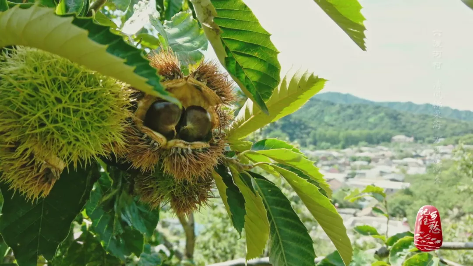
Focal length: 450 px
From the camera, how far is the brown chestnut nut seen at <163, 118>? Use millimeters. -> 275 mm.
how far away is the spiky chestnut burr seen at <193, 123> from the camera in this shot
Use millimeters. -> 280 mm.
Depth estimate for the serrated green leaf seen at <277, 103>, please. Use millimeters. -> 306 mm.
